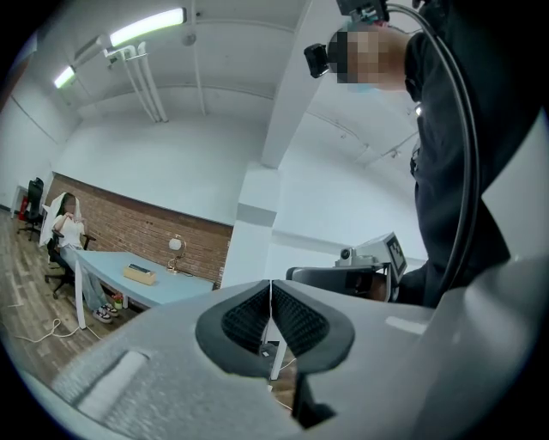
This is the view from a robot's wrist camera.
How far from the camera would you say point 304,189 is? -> 1.787 metres.
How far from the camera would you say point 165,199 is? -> 1.316 metres.
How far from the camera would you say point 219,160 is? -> 1.598 metres.
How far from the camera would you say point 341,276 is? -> 0.124 metres.
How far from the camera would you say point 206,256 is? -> 1.436 metres.
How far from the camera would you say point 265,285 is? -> 0.097 metres.
